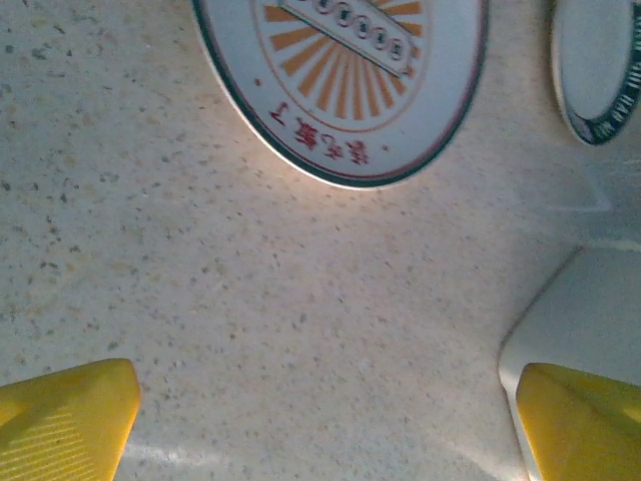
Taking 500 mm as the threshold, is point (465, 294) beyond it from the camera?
no
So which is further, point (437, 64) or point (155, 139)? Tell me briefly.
Point (437, 64), it's more distant.
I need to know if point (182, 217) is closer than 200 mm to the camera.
yes
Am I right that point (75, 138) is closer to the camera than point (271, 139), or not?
yes
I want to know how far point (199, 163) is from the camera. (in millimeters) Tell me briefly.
Looks like 170 mm.
